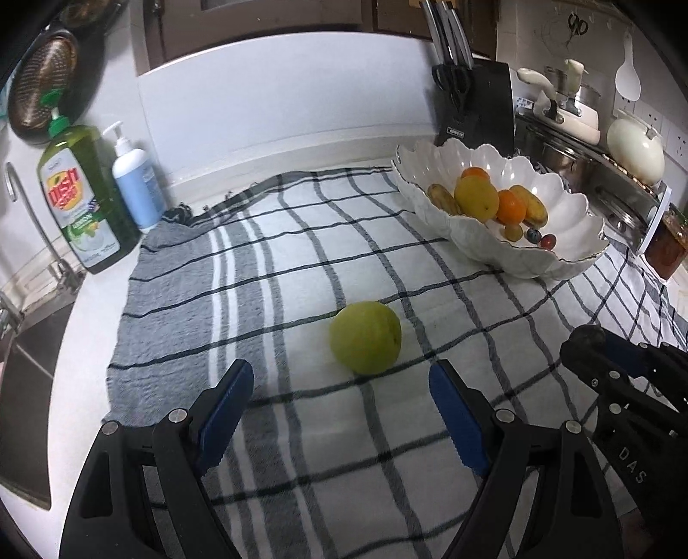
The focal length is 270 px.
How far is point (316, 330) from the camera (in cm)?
20.5
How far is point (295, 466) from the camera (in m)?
0.136
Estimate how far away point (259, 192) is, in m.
0.343
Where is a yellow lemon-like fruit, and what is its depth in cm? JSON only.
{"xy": [476, 197], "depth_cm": 25.4}
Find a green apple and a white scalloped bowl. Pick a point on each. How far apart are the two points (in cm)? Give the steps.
Green apple: at (366, 329), depth ≈ 15.5 cm
White scalloped bowl: at (512, 261), depth ≈ 18.7 cm
Difference across the image ≈ 13.7 cm
Depth difference = 18.7 - 15.5 = 3.2 cm
Total distance = √(difference across the image² + depth difference²) = √(13.7² + 3.2²) = 14.1 cm
